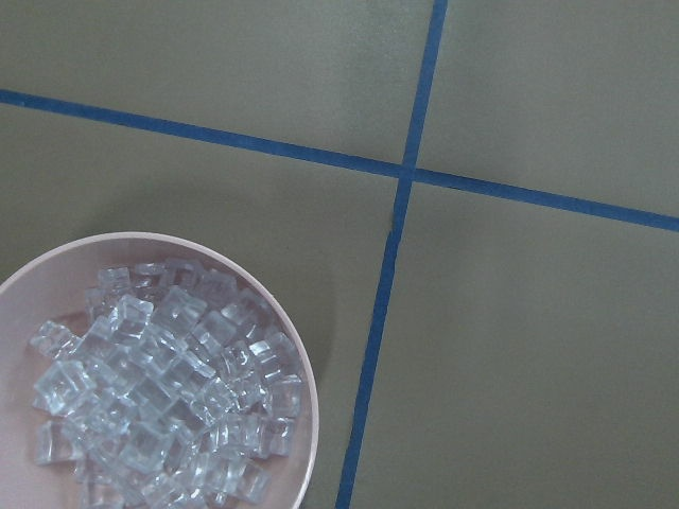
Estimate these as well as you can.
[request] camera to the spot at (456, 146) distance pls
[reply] about 358 mm
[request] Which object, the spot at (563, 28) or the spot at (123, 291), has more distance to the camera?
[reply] the spot at (563, 28)
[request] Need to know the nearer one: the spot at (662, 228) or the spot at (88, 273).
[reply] the spot at (88, 273)
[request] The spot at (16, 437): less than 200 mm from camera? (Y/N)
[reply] N
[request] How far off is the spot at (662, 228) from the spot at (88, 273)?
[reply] about 393 mm
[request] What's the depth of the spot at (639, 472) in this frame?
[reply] about 352 mm
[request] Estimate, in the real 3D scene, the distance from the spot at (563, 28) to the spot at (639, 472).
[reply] about 328 mm
